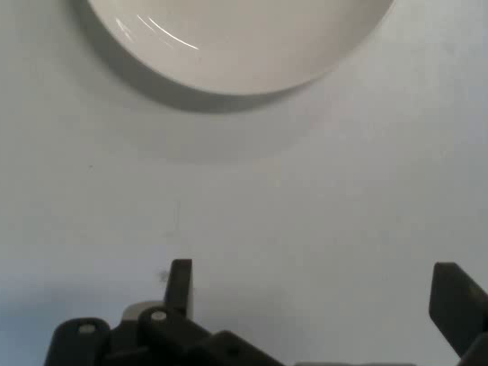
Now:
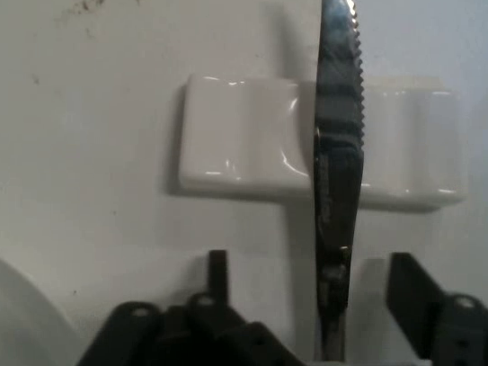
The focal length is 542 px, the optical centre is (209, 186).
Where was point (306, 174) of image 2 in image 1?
out of view
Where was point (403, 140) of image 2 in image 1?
out of view
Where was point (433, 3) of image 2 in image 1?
out of view
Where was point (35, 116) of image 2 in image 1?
out of view
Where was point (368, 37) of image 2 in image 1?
out of view
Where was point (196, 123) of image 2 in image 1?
out of view
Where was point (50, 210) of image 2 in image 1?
out of view
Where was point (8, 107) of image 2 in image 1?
out of view
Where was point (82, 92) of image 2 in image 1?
out of view
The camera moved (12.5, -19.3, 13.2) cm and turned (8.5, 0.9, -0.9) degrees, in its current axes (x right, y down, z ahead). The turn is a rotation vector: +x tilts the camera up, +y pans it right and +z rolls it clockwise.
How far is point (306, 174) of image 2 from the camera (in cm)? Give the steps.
Same point in image 1: out of view, so can't triangulate
Estimated depth ≈ 19.6 cm
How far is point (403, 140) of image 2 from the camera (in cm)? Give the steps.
Same point in image 1: out of view, so can't triangulate
Estimated depth ≈ 19.9 cm
